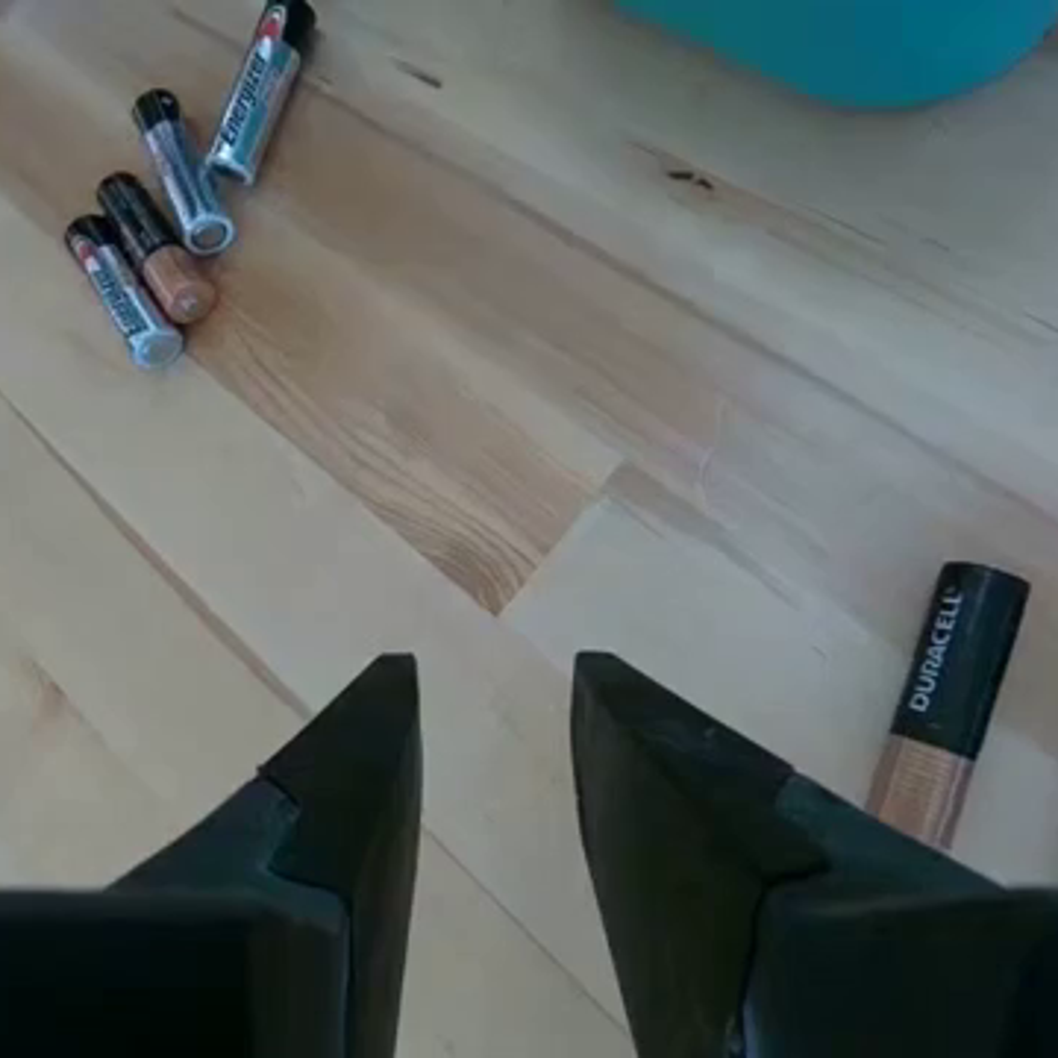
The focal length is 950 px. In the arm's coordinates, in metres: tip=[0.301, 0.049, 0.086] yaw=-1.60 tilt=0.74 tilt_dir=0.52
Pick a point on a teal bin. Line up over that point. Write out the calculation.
Teal bin: at (865, 54)
Going straight down, the gripper lands at: (643, 733)
Offset right in the image ≈ 0.053 m
Offset up in the image ≈ 0.124 m
Image right, in the arm's axes = (cos(yaw), sin(yaw)) = (cos(-1.60), sin(-1.60)) = (-0.029, -1.000)
Image up, in the arm's axes = (-sin(yaw), cos(yaw)) = (1.000, -0.029)
Move = offset right · image right + offset up · image up = 0.053 · (-0.029, -1.000) + 0.124 · (1.000, -0.029) = (0.122, -0.057) m
New position = tip + move = (0.301, 0.049) + (0.122, -0.057) = (0.423, -0.008) m
Length of the move = √(0.122² + (-0.057)²) = 0.135 m
Already lined up (within 0.02 m)? 0.135 ≥ 0.02, so no
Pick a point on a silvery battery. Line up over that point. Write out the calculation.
Silvery battery: at (204, 224)
Going straight down, the gripper lands at: (643, 733)
Offset right in the image ≈ -0.100 m
Offset up in the image ≈ 0.129 m
Image right, in the arm's axes = (cos(yaw), sin(yaw)) = (cos(-1.60), sin(-1.60)) = (-0.029, -1.000)
Image up, in the arm's axes = (-sin(yaw), cos(yaw)) = (1.000, -0.029)
Move = offset right · image right + offset up · image up = -0.100 · (-0.029, -1.000) + 0.129 · (1.000, -0.029) = (0.132, 0.096) m
New position = tip + move = (0.301, 0.049) + (0.132, 0.096) = (0.433, 0.145) m
Length of the move = √(0.132² + 0.096²) = 0.163 m
Already lined up (within 0.02 m)? 0.163 ≥ 0.02, so no
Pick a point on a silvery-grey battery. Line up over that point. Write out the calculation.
Silvery-grey battery: at (95, 239)
Going straight down, the gripper lands at: (643, 733)
Offset right in the image ≈ -0.134 m
Offset up in the image ≈ 0.132 m
Image right, in the arm's axes = (cos(yaw), sin(yaw)) = (cos(-1.60), sin(-1.60)) = (-0.029, -1.000)
Image up, in the arm's axes = (-sin(yaw), cos(yaw)) = (1.000, -0.029)
Move = offset right · image right + offset up · image up = -0.134 · (-0.029, -1.000) + 0.132 · (1.000, -0.029) = (0.136, 0.130) m
New position = tip + move = (0.301, 0.049) + (0.136, 0.130) = (0.437, 0.179) m
Length of the move = √(0.136² + 0.130²) = 0.188 m
Already lined up (within 0.02 m)? 0.188 ≥ 0.02, so no
